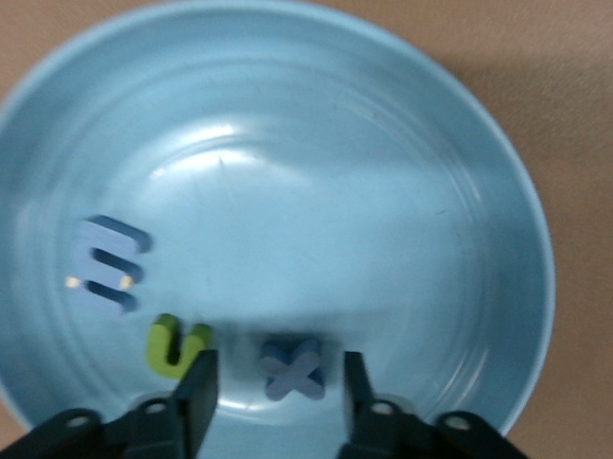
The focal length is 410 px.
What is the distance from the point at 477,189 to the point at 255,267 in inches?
3.24

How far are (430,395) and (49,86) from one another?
16.8cm

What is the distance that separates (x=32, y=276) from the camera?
0.503 ft

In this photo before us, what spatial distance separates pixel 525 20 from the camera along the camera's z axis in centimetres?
13.1

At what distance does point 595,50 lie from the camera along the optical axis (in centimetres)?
13.2

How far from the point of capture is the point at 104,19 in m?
0.14

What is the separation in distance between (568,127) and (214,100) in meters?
0.12

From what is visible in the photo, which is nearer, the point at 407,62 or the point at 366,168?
the point at 407,62

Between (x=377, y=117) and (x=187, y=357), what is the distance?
0.371 ft

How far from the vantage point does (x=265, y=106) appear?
0.445 ft

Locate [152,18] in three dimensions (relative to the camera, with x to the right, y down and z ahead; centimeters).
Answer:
(-4.2, -5.7, 11.0)

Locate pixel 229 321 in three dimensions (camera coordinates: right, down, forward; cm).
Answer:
(-3.0, 3.7, 16.2)

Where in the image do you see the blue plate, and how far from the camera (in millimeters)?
(471, 164), 126 millimeters

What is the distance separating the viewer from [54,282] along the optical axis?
15.7 centimetres

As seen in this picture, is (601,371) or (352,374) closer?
(352,374)

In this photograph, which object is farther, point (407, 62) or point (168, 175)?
point (168, 175)

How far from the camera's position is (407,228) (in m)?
0.15

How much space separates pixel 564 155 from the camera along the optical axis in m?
0.14
